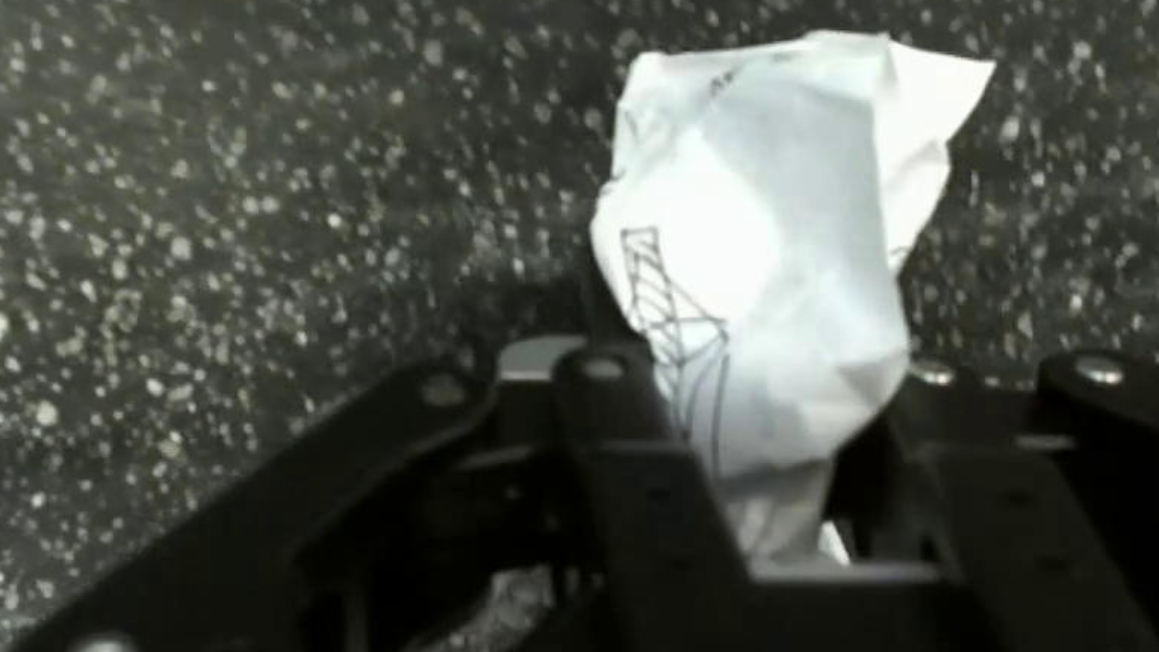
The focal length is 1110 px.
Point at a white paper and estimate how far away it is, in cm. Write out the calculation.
Location: (772, 192)
Edges: (592, 228), (902, 317)
Size in the image = sqrt((902 - 592)**2 + (317 - 228)**2) = 323 px
True size ~ 3.9 cm
Depth = focal length * true size / size in the image = 1110 * 3.9 / 323 = 13.4 cm
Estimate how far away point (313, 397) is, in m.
0.182
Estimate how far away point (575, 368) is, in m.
0.118
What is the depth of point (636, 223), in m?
0.140
